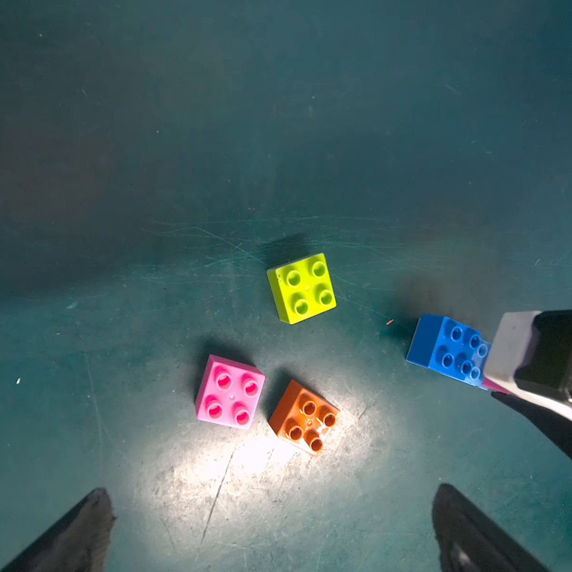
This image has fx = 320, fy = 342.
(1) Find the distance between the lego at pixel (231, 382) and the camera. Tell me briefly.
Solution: 17.8 cm.
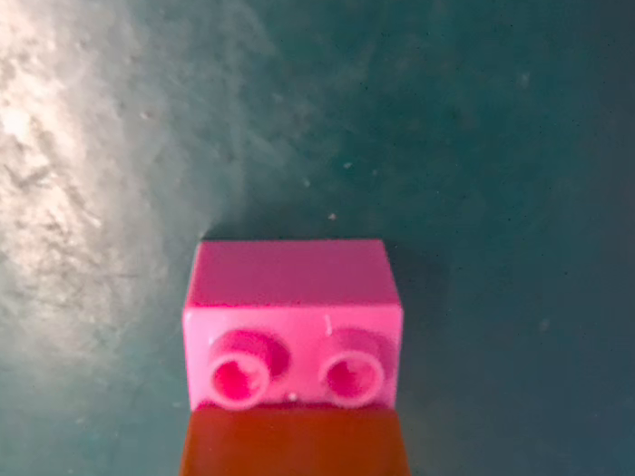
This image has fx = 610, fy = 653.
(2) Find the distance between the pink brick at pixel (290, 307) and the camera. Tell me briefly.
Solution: 8.5 cm.
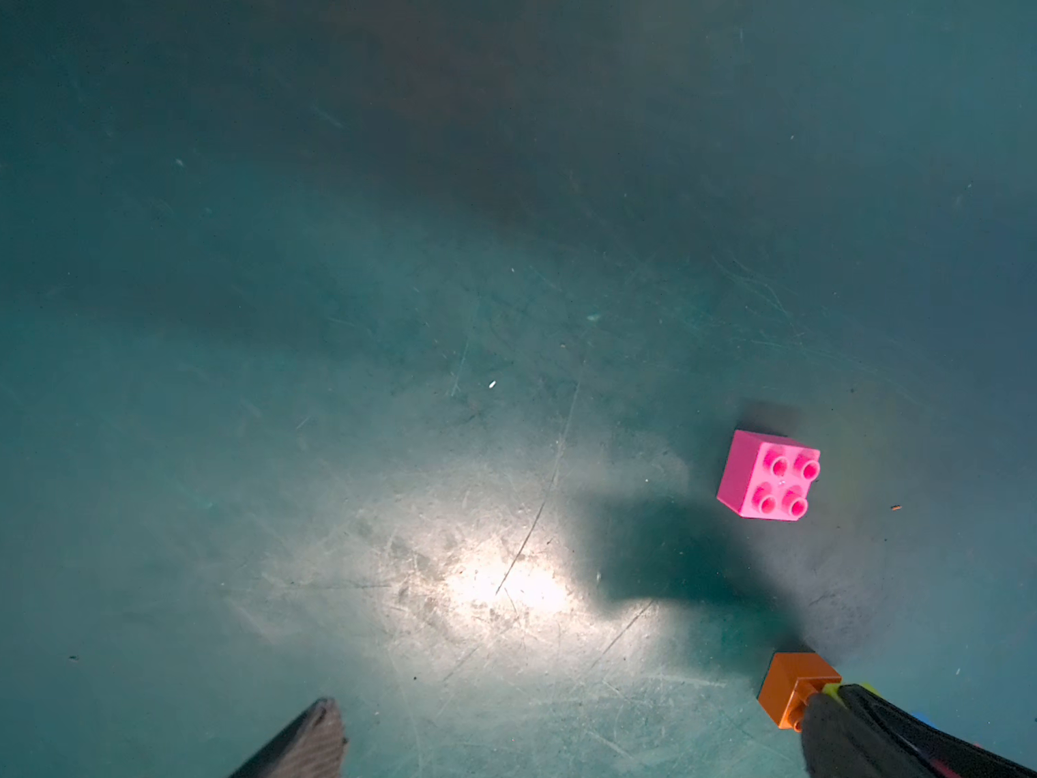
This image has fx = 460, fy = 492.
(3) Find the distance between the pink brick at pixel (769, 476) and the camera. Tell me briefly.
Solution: 19.5 cm.
